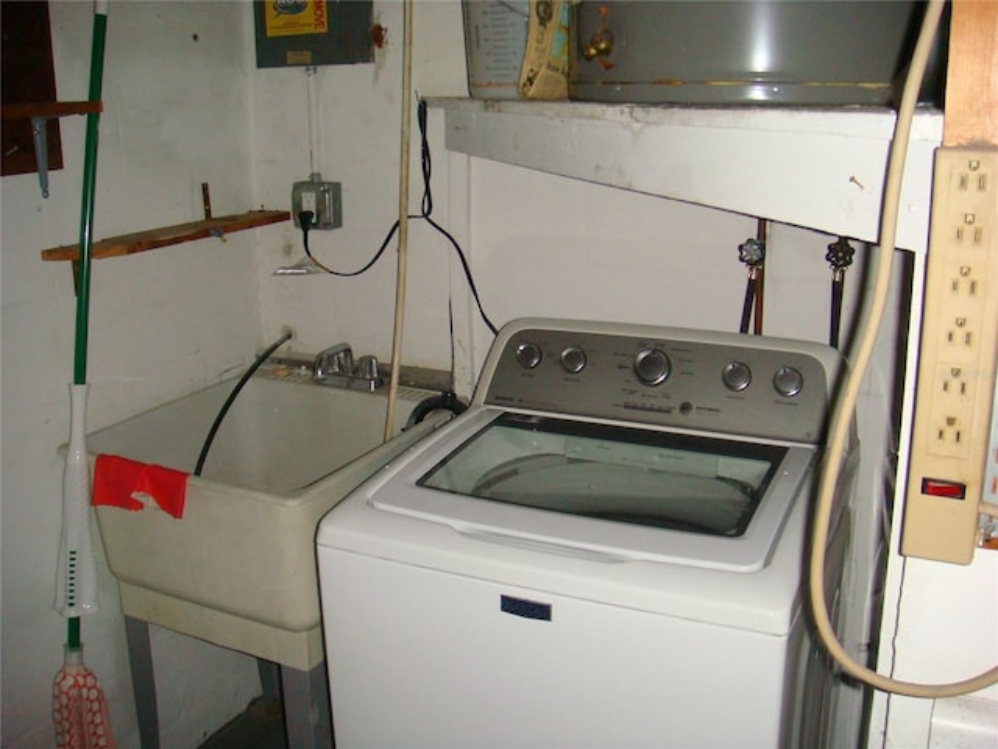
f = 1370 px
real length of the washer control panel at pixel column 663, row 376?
Approximately 0.56 metres.
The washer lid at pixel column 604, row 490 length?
Somewhere around 0.64 metres.
